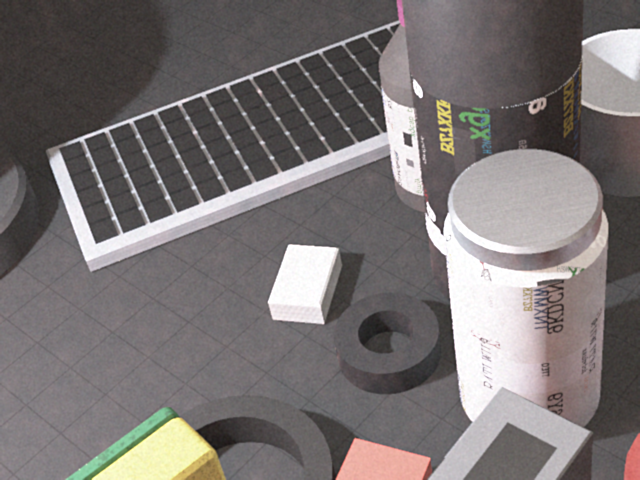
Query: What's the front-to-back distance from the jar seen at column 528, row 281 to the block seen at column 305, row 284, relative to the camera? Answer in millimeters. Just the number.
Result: 174
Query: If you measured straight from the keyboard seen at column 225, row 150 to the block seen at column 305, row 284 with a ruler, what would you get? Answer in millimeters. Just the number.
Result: 149
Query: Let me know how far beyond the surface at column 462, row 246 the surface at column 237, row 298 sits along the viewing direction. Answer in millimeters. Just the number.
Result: 188
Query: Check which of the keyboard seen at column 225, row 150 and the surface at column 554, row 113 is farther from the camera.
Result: keyboard seen at column 225, row 150
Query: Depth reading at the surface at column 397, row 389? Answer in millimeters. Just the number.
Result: 604
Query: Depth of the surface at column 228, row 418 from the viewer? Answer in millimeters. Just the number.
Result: 582
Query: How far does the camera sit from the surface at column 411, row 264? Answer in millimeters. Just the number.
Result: 675
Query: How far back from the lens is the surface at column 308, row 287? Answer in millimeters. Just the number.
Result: 649
